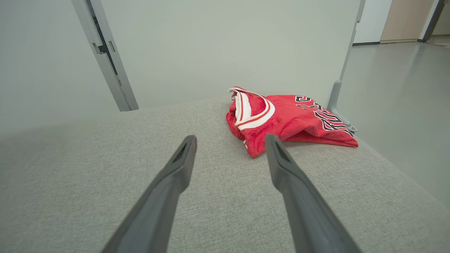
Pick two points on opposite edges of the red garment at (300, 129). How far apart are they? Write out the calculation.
Actual span: about 21.4 cm
Endpoints: (227, 119), (354, 137)
Span in pixels = sqrt((354 - 227)^2 + (137 - 119)^2) = 128 px
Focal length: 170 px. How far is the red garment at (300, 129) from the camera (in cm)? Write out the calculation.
Depth = focal length * actual span / span in pixels = 170 * 21.4 / 128 = 28.4 cm
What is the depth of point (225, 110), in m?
0.38
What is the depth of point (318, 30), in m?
0.71
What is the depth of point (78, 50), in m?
0.56
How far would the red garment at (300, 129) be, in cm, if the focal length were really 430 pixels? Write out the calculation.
Depth = focal length * actual span / span in pixels = 430 * 21.4 / 128 = 71.9 cm
